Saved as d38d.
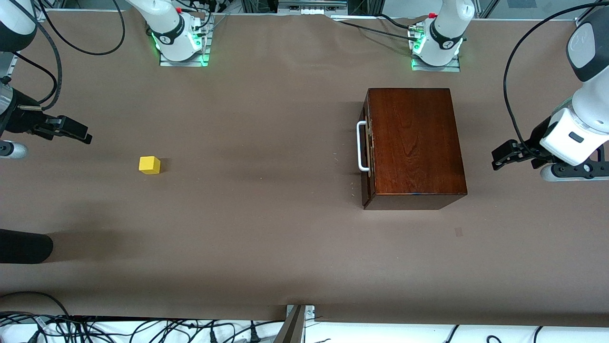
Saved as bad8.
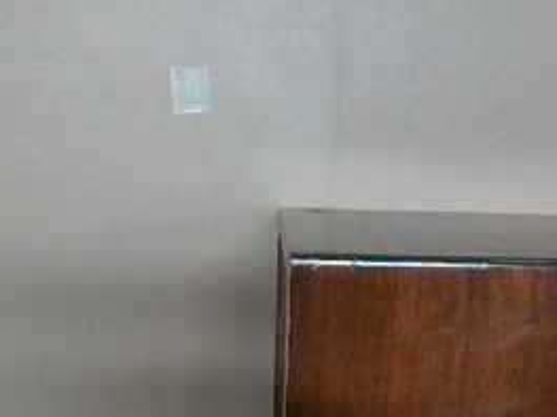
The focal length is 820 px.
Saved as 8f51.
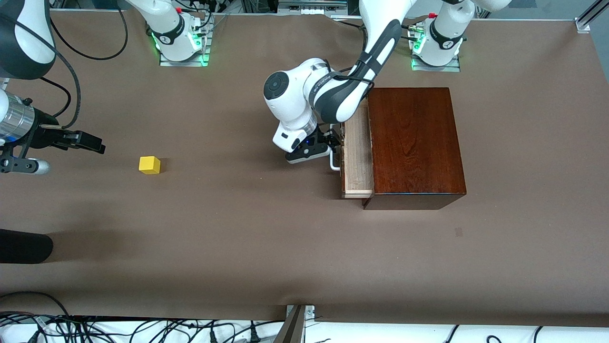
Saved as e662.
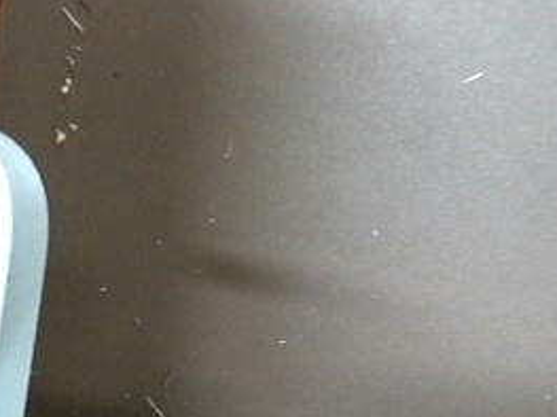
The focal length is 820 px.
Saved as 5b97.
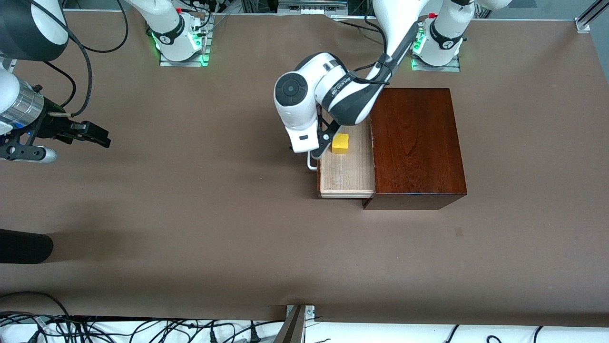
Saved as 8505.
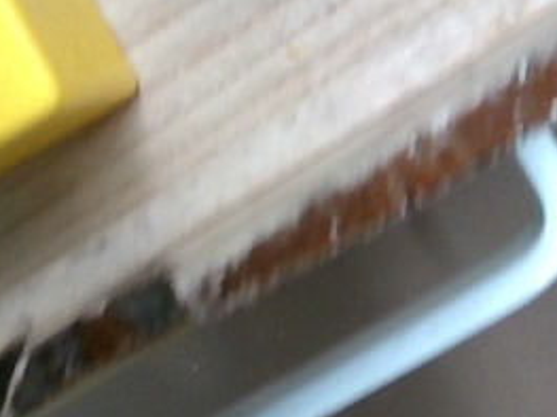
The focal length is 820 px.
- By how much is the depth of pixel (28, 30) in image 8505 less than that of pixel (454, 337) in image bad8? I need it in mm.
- 191 millimetres
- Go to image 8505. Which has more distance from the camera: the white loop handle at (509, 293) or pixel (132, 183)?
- Pixel (132, 183)
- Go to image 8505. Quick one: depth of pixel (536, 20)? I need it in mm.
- About 136 millimetres
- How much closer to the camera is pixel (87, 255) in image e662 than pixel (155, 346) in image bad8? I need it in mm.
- 247 millimetres
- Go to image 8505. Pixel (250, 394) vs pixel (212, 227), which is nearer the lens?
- Pixel (212, 227)
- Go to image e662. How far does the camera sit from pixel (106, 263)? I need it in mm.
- About 286 millimetres
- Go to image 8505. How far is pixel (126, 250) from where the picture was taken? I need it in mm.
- About 153 millimetres
